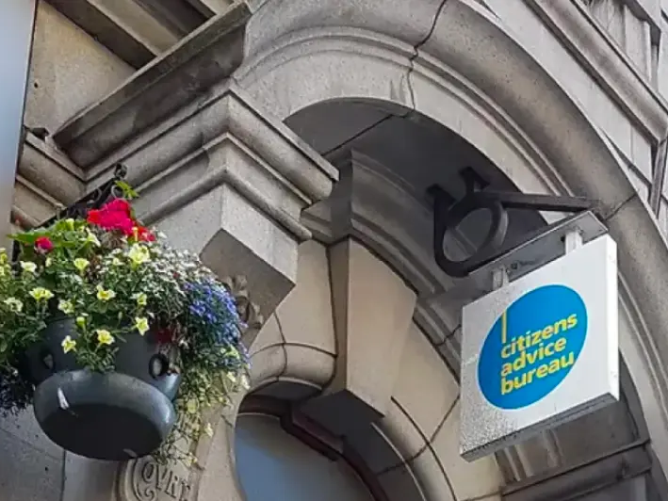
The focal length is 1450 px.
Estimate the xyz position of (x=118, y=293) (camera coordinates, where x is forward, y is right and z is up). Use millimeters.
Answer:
(3980, -589, -117)

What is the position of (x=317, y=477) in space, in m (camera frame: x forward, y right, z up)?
(6.40, -0.07, -1.00)

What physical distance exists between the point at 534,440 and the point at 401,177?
1.48 metres

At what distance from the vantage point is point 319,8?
211 inches

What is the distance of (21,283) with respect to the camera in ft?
13.3

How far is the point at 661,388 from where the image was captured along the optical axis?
22.0ft

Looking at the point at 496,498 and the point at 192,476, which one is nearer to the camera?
the point at 192,476

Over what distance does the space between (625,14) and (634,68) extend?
94 centimetres

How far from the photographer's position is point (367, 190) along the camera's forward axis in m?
6.29

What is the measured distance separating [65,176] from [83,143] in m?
0.13

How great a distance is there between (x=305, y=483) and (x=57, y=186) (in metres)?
2.01

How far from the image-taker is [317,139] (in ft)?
19.3

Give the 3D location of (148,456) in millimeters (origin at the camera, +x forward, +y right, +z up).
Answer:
(4429, -564, -626)

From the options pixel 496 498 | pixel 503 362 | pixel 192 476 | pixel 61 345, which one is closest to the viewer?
pixel 61 345

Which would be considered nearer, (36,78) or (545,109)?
(36,78)

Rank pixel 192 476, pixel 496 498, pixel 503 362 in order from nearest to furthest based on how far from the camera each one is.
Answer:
pixel 192 476
pixel 503 362
pixel 496 498

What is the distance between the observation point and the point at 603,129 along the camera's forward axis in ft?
23.3

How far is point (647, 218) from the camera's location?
6659mm

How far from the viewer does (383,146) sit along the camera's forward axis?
6.07 metres

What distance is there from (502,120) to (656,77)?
2.46m

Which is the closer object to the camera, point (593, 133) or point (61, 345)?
point (61, 345)

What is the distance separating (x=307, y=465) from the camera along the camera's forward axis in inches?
251

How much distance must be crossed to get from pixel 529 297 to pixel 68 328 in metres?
2.27
